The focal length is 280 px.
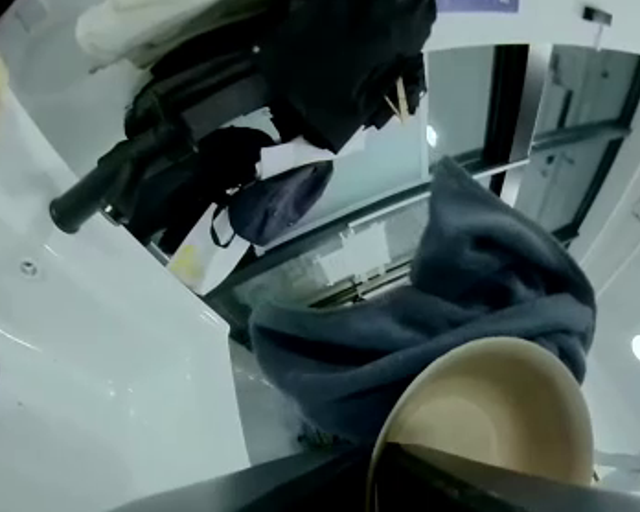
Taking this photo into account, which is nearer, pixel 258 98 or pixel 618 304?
pixel 258 98

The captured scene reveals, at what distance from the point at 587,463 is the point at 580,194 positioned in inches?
151.37

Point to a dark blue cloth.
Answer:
(414, 308)

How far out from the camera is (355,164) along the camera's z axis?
1589 mm

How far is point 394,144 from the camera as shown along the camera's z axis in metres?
1.559

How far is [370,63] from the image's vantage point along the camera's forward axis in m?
0.595

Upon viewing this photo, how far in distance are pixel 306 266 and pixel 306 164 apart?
121.7cm

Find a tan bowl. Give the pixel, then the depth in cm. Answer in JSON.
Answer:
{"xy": [490, 430], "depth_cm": 10.7}

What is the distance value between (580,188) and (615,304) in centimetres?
180.8

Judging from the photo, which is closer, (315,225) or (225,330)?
(225,330)

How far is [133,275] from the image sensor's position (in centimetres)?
35.1

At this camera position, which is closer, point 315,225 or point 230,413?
point 230,413

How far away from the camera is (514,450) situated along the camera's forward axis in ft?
0.327

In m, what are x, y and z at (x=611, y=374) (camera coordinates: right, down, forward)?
(3.734, 1.386, 2.168)

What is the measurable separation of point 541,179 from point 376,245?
1.740 meters

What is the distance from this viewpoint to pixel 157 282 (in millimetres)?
391

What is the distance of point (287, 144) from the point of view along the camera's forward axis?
0.757m

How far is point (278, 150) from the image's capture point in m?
0.750

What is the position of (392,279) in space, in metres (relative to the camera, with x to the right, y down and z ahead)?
(0.629, 0.192, 2.353)
